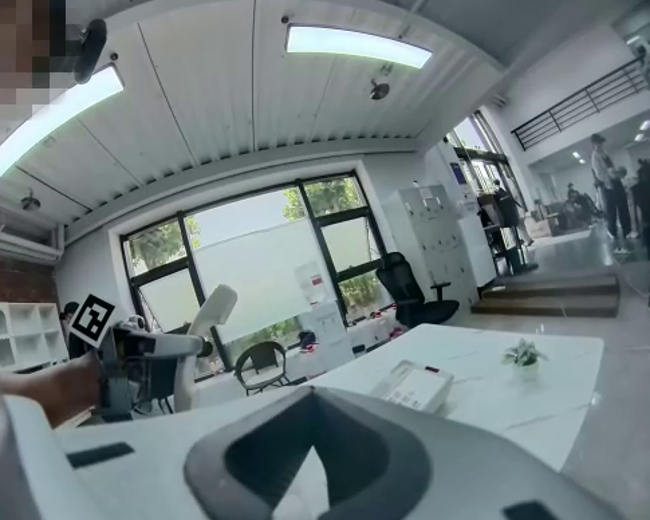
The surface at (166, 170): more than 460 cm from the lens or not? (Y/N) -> N
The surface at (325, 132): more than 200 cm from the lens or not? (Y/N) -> Y
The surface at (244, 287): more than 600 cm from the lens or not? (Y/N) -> N
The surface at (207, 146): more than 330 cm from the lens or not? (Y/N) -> N
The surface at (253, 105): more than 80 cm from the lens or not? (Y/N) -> Y
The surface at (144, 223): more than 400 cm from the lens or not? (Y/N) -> N
